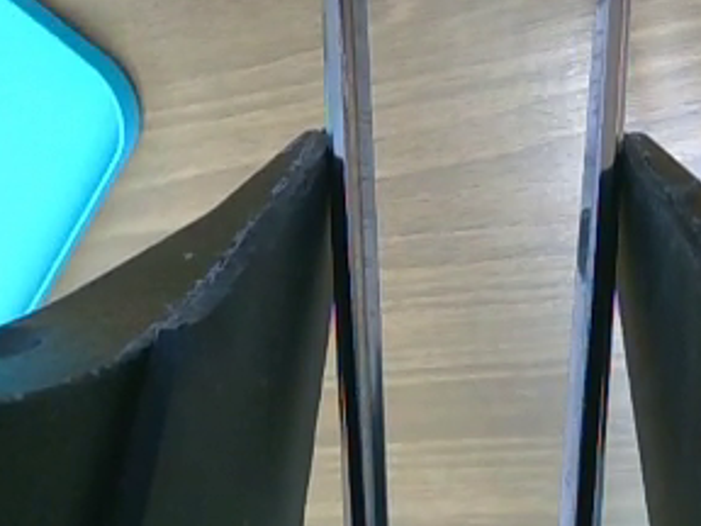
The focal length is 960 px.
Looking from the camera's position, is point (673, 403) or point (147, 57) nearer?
point (673, 403)

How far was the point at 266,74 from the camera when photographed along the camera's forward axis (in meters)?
0.279

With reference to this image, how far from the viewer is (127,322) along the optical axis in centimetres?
8.1

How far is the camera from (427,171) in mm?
274

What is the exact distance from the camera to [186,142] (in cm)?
29.7

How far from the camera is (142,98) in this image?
29.6 centimetres

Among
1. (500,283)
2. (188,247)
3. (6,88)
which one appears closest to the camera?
(188,247)

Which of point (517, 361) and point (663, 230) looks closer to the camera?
point (663, 230)

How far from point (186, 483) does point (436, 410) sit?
0.228 meters

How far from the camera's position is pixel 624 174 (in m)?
0.125

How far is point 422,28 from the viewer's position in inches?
10.15

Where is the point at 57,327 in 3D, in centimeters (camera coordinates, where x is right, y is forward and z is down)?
(-2.3, 8.1, 0.5)

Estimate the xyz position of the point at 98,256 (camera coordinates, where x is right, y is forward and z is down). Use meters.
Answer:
(-0.081, 0.324, -0.003)

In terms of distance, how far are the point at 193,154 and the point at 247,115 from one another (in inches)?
0.91

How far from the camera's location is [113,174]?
301 mm

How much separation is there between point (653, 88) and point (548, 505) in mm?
135

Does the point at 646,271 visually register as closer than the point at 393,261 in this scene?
Yes

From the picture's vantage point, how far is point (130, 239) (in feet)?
1.041

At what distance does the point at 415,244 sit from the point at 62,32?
0.123 m

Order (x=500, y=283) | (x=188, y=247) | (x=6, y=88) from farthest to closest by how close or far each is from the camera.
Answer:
(x=6, y=88) > (x=500, y=283) > (x=188, y=247)

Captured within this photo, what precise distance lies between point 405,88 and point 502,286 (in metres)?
0.064

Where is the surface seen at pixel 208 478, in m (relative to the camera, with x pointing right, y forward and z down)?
(-0.012, 0.085, 0.018)
